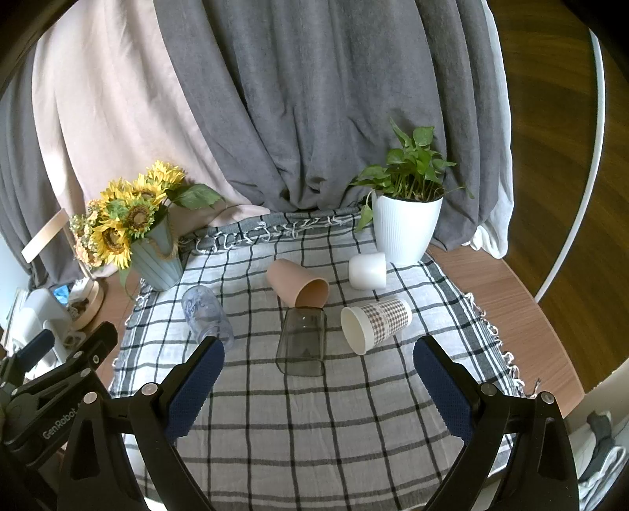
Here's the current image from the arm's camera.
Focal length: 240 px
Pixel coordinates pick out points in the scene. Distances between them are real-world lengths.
The point at (x=418, y=434) lies at a distance from the point at (x=409, y=245) of about 13 in.
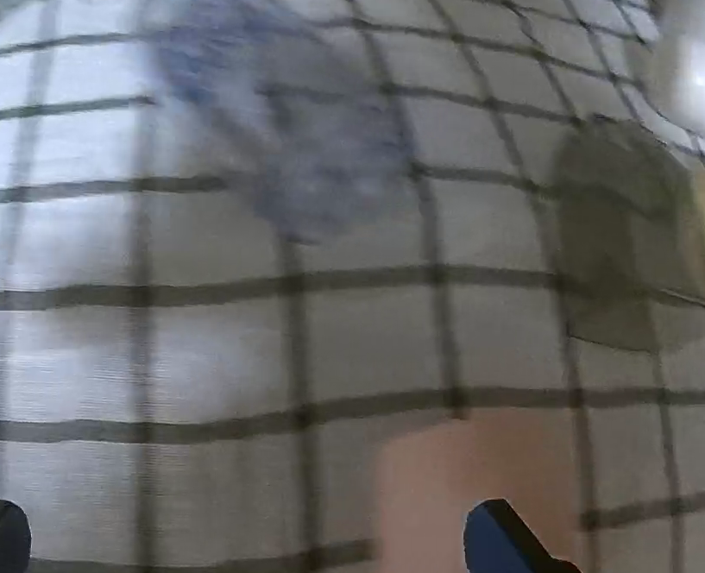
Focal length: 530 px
The point at (x=538, y=317) lies at a distance from the point at (x=32, y=506) of about 9 in.
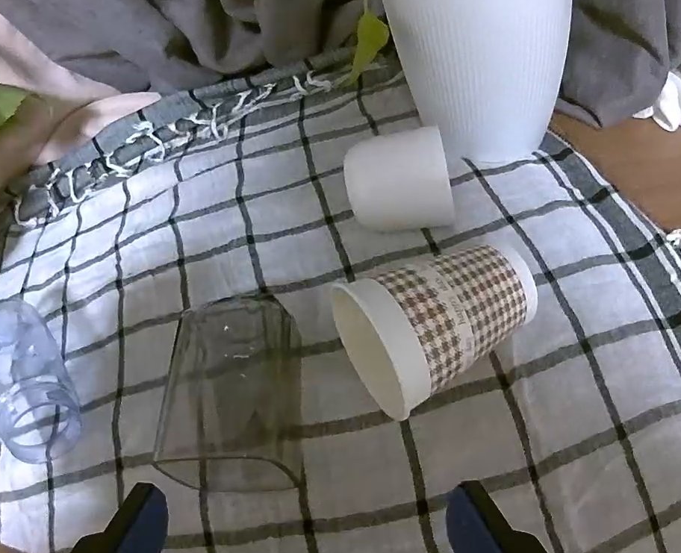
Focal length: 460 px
The point at (x=379, y=420) lies at a distance from the point at (x=605, y=404) of about 5 in.
